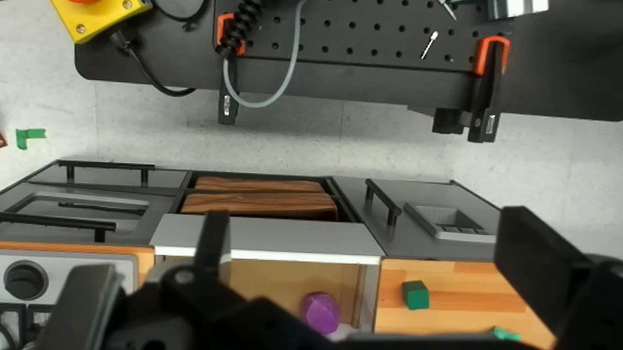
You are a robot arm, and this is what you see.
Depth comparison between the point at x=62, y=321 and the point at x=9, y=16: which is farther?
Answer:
The point at x=9, y=16.
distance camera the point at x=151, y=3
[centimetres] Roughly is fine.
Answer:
50 centimetres.
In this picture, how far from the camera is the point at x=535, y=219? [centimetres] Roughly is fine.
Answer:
15 centimetres.
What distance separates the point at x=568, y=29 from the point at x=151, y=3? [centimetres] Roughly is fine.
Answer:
47 centimetres.
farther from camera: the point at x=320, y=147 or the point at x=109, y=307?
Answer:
The point at x=320, y=147.
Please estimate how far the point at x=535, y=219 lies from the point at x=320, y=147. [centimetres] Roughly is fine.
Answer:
115 centimetres.
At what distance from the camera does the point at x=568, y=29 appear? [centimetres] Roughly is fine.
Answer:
59 centimetres.
